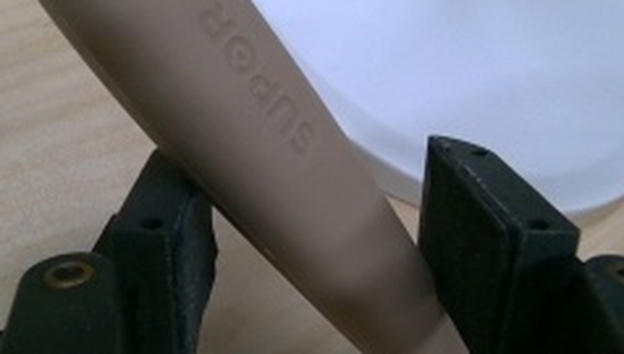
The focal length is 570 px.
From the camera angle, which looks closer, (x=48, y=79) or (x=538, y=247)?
(x=538, y=247)

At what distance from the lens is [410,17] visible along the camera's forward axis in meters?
0.183

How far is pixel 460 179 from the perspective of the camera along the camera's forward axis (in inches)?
3.62

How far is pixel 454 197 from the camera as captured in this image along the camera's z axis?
0.307 ft

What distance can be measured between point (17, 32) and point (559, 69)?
6.81 inches

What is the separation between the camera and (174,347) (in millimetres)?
78

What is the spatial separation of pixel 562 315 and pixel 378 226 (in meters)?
0.029

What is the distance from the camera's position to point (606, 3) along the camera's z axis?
0.770ft

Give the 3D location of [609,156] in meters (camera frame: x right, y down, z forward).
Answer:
(0.099, -0.007, 0.196)

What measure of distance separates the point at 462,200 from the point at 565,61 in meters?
0.141

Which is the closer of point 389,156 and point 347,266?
point 347,266

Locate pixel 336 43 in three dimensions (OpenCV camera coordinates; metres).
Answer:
(0.007, -0.038, 0.165)

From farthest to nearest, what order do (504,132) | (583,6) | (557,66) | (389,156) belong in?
(583,6) > (557,66) > (504,132) > (389,156)

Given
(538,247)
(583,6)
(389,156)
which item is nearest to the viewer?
(538,247)

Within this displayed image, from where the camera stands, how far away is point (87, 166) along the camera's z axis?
0.427ft

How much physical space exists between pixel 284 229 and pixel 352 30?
0.103 metres

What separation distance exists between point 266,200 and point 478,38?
0.138m

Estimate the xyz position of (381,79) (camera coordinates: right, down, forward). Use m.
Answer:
(0.020, -0.028, 0.167)

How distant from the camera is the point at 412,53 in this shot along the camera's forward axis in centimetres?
17.7

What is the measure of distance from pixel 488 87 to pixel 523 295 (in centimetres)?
11.8

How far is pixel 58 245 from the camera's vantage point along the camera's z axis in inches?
4.75

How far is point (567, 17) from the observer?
22.0 centimetres

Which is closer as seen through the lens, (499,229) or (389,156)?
(499,229)
